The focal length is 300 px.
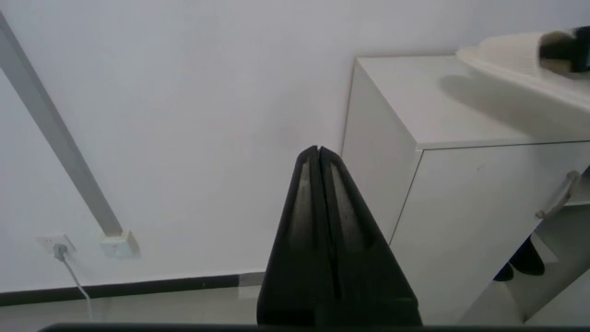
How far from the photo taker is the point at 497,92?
389mm

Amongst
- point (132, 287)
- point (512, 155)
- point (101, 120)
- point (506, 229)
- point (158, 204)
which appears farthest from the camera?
point (132, 287)

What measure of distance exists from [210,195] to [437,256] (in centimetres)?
45.8

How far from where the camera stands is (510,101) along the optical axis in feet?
1.207

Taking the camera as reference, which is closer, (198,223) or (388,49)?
(388,49)

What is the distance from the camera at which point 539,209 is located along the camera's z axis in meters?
0.409

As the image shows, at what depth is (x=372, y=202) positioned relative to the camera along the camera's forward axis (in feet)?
1.505

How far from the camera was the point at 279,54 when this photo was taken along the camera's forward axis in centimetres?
48.8

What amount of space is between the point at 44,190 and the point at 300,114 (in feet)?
1.763

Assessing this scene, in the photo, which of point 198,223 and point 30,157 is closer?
point 30,157

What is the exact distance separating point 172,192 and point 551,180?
64.4 centimetres

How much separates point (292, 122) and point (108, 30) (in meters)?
0.324

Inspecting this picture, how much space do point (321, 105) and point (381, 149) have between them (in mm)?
184

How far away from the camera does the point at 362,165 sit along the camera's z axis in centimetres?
49.1

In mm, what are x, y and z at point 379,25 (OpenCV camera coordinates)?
(142, -236, 480)

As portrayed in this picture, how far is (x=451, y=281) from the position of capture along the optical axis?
518 mm

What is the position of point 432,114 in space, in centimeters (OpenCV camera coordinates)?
(16.3, -6.4, 34.3)

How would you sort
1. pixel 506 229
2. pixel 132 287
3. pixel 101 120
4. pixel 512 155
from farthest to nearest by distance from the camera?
pixel 132 287 > pixel 101 120 > pixel 506 229 > pixel 512 155

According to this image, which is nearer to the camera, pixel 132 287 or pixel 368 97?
pixel 368 97

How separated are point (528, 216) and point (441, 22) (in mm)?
332

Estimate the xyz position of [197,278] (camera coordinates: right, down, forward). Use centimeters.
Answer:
(-26.6, 30.7, 84.1)

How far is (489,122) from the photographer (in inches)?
13.02

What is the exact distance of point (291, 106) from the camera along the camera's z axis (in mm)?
548
